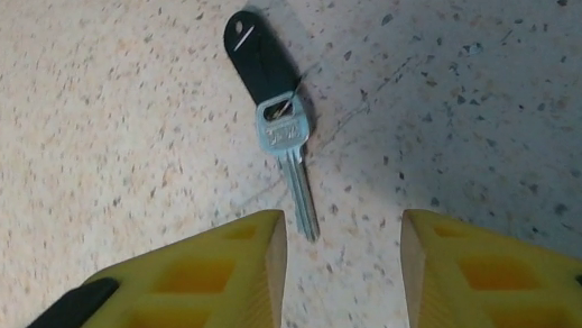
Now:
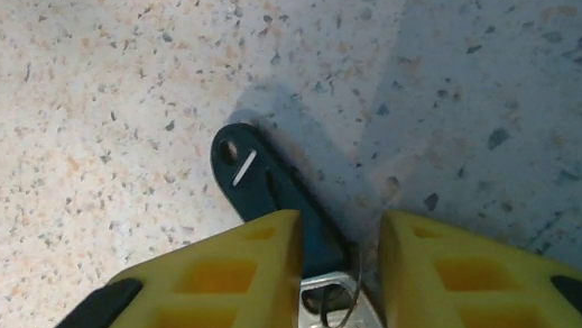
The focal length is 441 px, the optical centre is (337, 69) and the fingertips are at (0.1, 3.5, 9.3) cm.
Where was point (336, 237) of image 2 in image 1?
[291, 77]
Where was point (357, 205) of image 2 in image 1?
[306, 59]
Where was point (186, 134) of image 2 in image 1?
[209, 21]
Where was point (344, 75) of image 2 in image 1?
out of view
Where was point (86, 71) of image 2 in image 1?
out of view
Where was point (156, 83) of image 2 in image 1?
out of view
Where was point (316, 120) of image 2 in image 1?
[293, 11]
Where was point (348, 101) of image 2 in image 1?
[313, 1]
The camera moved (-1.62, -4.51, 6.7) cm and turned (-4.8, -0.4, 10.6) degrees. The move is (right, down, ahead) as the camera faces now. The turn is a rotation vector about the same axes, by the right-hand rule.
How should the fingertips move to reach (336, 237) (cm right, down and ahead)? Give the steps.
Match in image 1: (291, 77)
Lens distortion: small
Corrected for the turn = (291, 77) rotated by (4.8, 0.4, -10.6) degrees = (293, 48)
Shift in y = 48 - 237 = -189 px
Pixels from centre = 48 - 69 = -21 px
Depth = (focal length * move down - pixels from centre * move ahead) / shift = (441 * (-4.51) - (-21) * 6.7) / (-189) = (-1988.91 - (-140.7)) / (-189) = -1848.21 / (-189) = 9.8 cm
Right of the camera = (x - centre x) * depth / focal length = (336 - 337) * 9.8 / 441 = 0.0 cm
Down from the camera = (y - centre y) * depth / focal length = (237 - 69) * 9.8 / 441 = 3.7 cm
From the fingertips = (right, down, depth) - fingertips = (0.0, 3.7, 9.8) - (0.1, 3.5, 9.3) = (-0.1, 0.2, 0.5) cm
Between the fingers? yes
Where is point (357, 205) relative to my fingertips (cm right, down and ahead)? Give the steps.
Match in image 1: (306, 59)
Lens distortion: small
Corrected for the turn = (306, 59) rotated by (4.8, 0.4, -10.6) degrees = (304, 28)
Shift in y = 28 - 205 = -177 px
Pixels from centre = 28 - 69 = -41 px
Depth = (focal length * move down - pixels from centre * move ahead) / shift = (441 * (-4.51) - (-41) * 6.7) / (-177) = (-1988.91 - (-274.7)) / (-177) = -1714.21 / (-177) = 9.7 cm
Right of the camera = (x - centre x) * depth / focal length = (357 - 337) * 9.7 / 441 = 0.4 cm
Down from the camera = (y - centre y) * depth / focal length = (205 - 69) * 9.7 / 441 = 3.0 cm
From the fingertips = (right, down, depth) - fingertips = (0.4, 3.0, 9.7) - (0.1, 3.5, 9.3) = (0.3, -0.5, 0.4) cm
Between the fingers? maybe
